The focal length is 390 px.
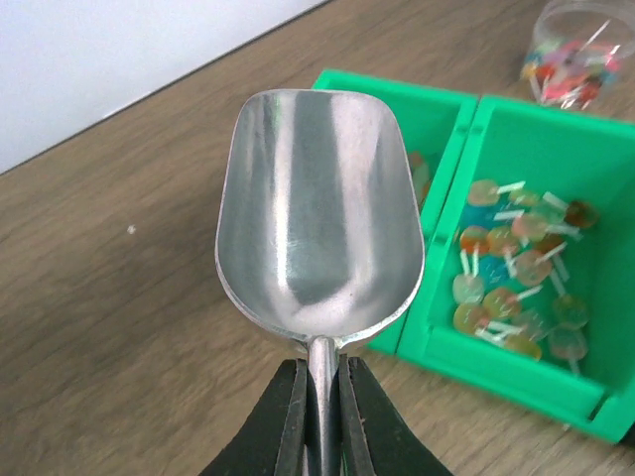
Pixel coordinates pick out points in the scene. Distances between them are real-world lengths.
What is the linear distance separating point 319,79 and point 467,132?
0.395 feet

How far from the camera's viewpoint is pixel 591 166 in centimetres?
26.6

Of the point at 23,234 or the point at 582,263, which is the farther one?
the point at 23,234

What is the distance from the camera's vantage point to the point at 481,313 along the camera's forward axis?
0.859ft

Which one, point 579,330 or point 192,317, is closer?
point 579,330

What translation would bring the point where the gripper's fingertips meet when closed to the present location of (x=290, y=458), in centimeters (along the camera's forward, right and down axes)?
(-3.7, -0.5, -0.2)

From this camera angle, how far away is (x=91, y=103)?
1.449 feet

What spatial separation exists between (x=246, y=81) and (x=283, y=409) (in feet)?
1.424

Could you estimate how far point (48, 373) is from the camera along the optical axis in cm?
28.9

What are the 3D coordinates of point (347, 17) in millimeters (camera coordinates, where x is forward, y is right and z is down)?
(480, 33, -279)

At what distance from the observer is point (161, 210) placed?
0.357 meters

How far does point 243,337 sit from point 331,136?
0.196 m

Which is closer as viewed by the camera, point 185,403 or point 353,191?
point 353,191

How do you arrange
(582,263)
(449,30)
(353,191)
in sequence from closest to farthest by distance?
1. (353,191)
2. (582,263)
3. (449,30)

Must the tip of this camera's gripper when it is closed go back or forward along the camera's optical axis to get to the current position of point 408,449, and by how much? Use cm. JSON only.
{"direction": "back", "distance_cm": 3.9}

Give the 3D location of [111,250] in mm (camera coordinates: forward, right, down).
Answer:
(341, -186, 8)

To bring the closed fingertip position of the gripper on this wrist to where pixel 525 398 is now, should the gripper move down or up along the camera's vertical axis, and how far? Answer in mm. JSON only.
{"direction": "down", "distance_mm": 51}

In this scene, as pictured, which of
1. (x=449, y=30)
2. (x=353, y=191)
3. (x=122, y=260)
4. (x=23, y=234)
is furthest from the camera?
(x=449, y=30)

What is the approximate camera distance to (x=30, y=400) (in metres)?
0.280

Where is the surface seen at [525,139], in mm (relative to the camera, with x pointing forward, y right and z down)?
(271, 143, -72)

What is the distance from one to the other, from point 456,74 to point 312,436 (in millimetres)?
414

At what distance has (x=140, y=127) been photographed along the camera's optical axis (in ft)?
1.389

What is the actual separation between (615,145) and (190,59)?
449 millimetres

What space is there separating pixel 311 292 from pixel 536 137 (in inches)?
9.35

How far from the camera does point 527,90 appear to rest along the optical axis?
0.377 m

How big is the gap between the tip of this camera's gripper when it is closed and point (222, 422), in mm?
194

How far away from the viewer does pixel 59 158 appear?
0.414m
